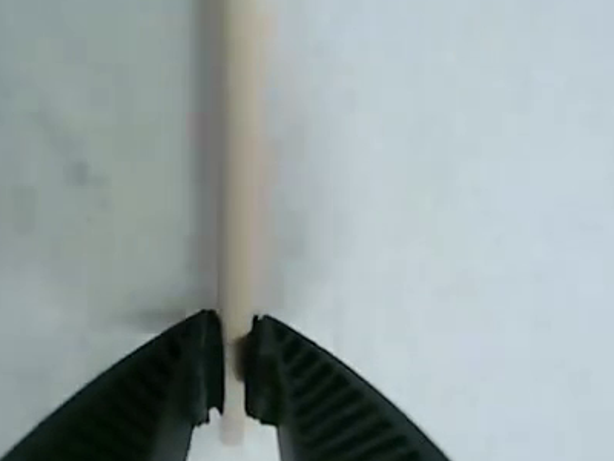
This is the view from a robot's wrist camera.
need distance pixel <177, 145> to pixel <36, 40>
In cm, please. 3.2 centimetres
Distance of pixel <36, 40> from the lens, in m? 0.129 metres
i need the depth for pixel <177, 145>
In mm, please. 139 millimetres
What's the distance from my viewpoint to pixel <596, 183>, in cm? 15.5 centimetres
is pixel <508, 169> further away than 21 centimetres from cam No
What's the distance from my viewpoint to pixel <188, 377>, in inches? 4.5 inches
